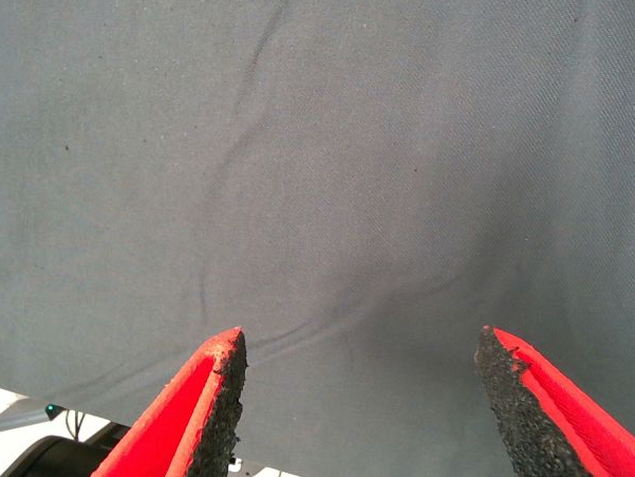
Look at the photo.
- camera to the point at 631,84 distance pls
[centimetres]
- 15.7 cm.
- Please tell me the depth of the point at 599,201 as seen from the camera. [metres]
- Estimated at 0.169 m.
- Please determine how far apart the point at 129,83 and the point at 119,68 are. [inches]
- Estimated: 0.3 in.
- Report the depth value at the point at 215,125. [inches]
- 7.2 in, roughly.
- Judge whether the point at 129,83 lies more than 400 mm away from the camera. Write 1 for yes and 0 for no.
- 0
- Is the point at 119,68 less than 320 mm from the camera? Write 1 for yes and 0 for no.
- 1
